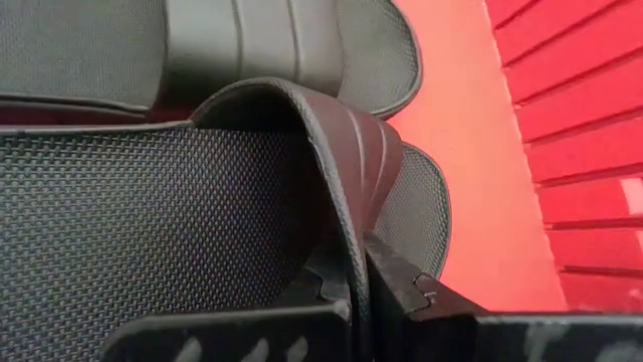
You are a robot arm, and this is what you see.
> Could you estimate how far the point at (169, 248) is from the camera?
11.5 centimetres
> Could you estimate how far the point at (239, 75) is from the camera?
12.0 centimetres
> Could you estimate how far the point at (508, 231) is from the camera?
22.7 centimetres
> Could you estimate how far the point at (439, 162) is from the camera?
21.2 centimetres
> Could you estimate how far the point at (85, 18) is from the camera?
12.7 centimetres
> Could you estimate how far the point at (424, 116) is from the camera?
21.5 centimetres
